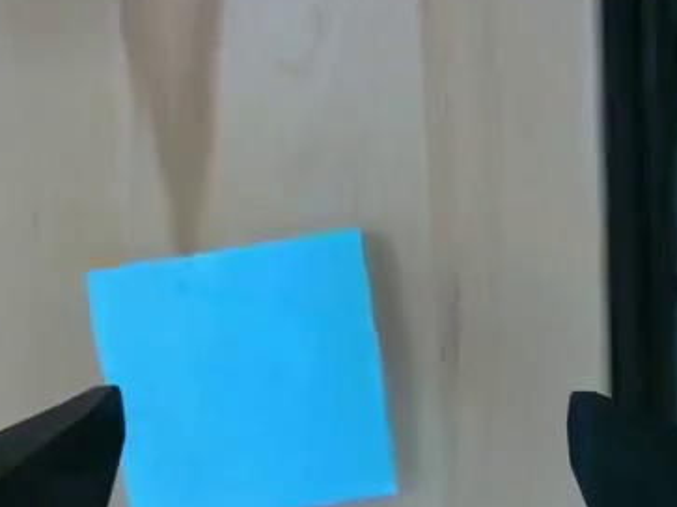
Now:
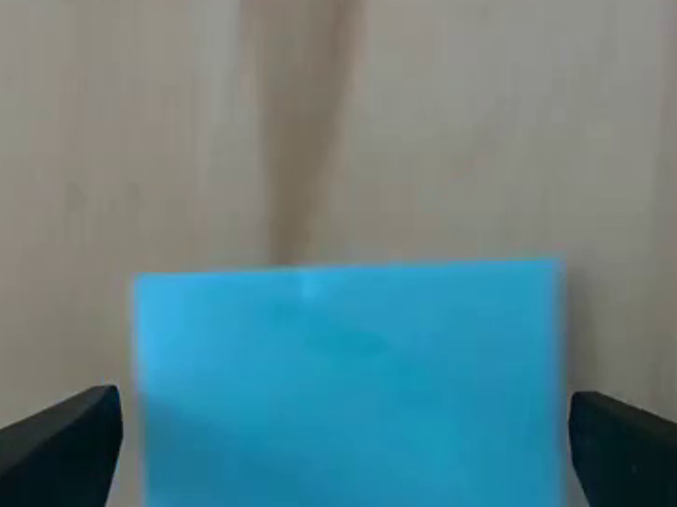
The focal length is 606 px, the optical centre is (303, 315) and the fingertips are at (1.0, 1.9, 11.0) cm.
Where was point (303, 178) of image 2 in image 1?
[189, 193]
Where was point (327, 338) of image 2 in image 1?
[218, 297]
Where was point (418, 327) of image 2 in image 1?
[278, 284]
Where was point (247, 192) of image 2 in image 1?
[152, 208]
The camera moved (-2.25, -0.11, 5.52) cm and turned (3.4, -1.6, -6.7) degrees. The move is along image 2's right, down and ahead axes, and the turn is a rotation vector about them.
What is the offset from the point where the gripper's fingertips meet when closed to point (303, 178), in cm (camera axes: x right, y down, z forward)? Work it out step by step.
In image 1: (189, 193)
Lens distortion: small
With the camera's turn undone = (189, 193) rotated by (-3.4, 1.6, 6.7) degrees = (220, 219)
Shift in x = 220 - 303 = -83 px
Pixels from centre = 220 - 303 = -83 px
Depth = (focal length * move right - pixels from centre * move ahead) / shift = (606 * (-2.25) - (-83) * 5.52) / (-83) = (-1363.5 - (-458.16)) / (-83) = -905.34 / (-83) = 10.9 cm
Right of the camera = (x - centre x) * depth / focal length = (303 - 303) * 10.9 / 606 = 0.0 cm
Down from the camera = (y - centre y) * depth / focal length = (178 - 315) * 10.9 / 606 = -2.5 cm
Offset = (right, down, depth) - fingertips = (0.0, -2.5, 10.9) - (1.0, 1.9, 11.0) = (-1.0, -4.4, -0.1) cm
Between the fingers? no
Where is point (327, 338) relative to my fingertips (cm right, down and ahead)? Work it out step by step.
In image 1: (218, 297)
Lens distortion: small
With the camera's turn undone = (218, 297) rotated by (-3.4, 1.6, 6.7) degrees = (236, 324)
Shift in x = 236 - 327 = -91 px
Pixels from centre = 236 - 303 = -67 px
Depth = (focal length * move right - pixels from centre * move ahead) / shift = (606 * (-2.25) - (-67) * 5.52) / (-91) = (-1363.5 - (-369.84)) / (-91) = -993.66 / (-91) = 10.9 cm
Right of the camera = (x - centre x) * depth / focal length = (327 - 303) * 10.9 / 606 = 0.4 cm
Down from the camera = (y - centre y) * depth / focal length = (338 - 315) * 10.9 / 606 = 0.4 cm
Offset = (right, down, depth) - fingertips = (0.4, 0.4, 10.9) - (1.0, 1.9, 11.0) = (-0.6, -1.5, -0.1) cm
Between the fingers? maybe
